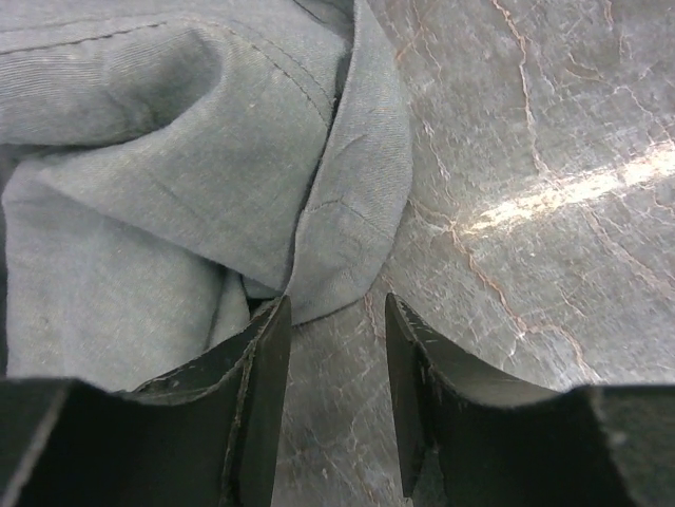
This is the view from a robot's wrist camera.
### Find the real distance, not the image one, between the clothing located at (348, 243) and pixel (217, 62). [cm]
My estimate is 8.1 centimeters.

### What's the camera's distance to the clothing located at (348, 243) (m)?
Depth: 0.161 meters.

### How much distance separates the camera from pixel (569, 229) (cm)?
About 16.5 centimeters.

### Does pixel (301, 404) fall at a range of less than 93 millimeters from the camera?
no

